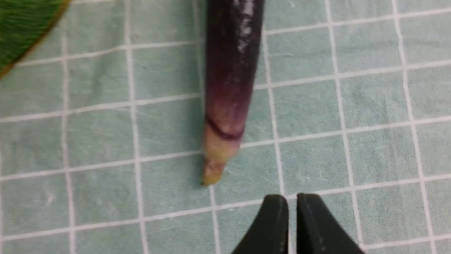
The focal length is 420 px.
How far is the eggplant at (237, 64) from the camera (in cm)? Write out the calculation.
Actual size ~ 3.3 cm
Endpoints: (206, 64), (256, 65)
Size in pixels = sqrt((256 - 206)**2 + (65 - 64)**2) = 50 px
Depth = focal length * actual size / size in pixels = 420 * 3.3 / 50 = 27.7 cm
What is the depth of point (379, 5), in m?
0.309
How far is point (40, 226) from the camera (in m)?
0.283
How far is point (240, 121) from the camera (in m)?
0.275
